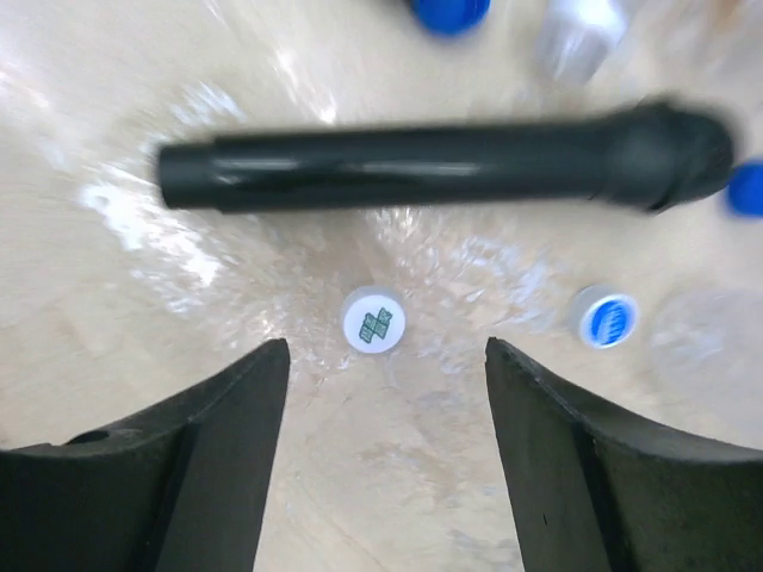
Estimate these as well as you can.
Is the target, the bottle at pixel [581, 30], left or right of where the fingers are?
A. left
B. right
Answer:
B
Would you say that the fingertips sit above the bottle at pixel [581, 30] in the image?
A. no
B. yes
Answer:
A
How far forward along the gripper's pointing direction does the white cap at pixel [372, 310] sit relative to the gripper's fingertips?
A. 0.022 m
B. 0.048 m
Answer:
B
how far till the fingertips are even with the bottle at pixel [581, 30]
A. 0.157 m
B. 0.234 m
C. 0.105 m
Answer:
C
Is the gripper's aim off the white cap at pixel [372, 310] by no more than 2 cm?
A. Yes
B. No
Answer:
B
